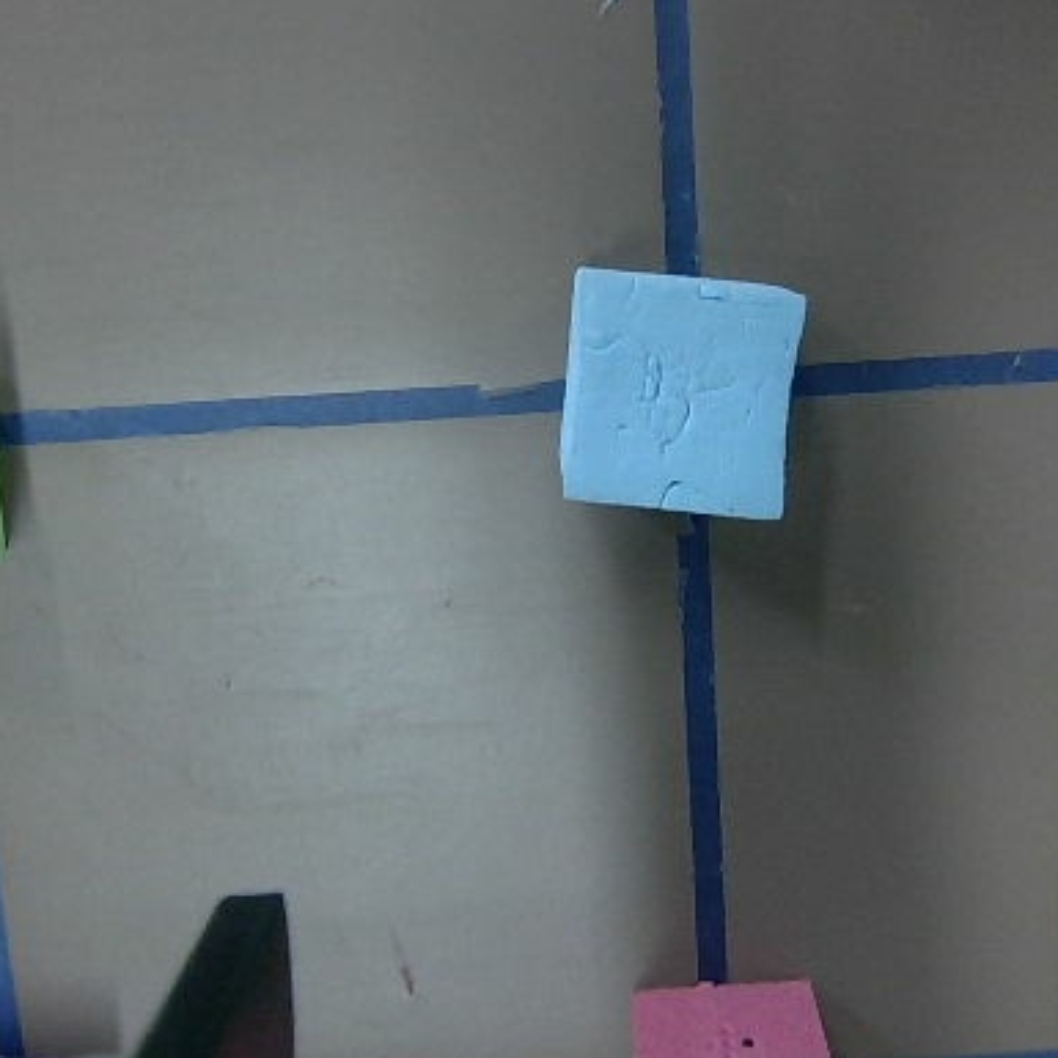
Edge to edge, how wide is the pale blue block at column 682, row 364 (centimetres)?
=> Somewhere near 5.7 centimetres.
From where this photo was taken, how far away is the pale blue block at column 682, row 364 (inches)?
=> It's 13.0 inches away.
